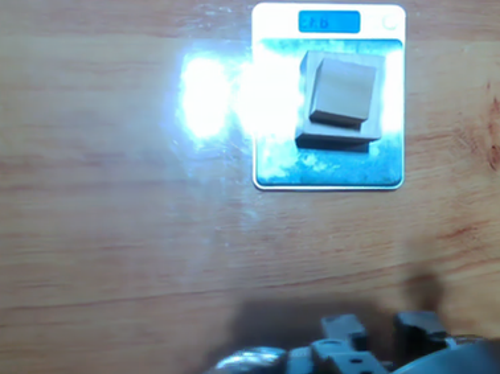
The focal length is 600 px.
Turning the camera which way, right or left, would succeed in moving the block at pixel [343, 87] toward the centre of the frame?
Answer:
right
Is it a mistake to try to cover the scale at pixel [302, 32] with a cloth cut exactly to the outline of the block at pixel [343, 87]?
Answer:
yes
